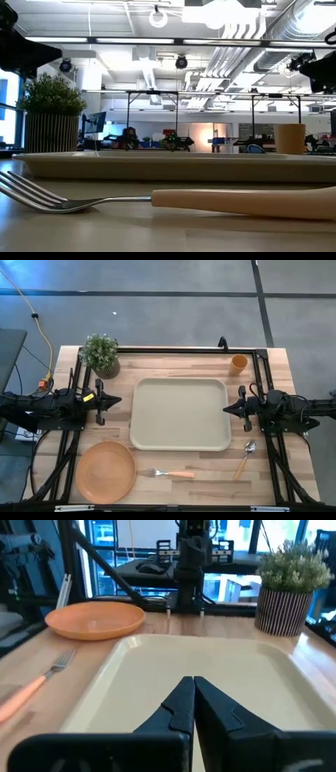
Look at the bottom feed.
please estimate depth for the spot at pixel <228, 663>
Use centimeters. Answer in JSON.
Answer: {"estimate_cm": 44.9}
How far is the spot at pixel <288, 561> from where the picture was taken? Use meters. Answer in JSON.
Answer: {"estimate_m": 0.529}
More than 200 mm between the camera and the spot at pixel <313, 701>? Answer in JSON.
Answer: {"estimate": true}
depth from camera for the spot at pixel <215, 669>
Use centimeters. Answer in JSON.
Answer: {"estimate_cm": 43.1}
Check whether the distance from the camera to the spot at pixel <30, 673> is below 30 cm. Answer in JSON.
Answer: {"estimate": false}
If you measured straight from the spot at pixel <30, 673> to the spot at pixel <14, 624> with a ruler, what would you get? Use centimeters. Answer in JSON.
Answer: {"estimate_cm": 33.3}
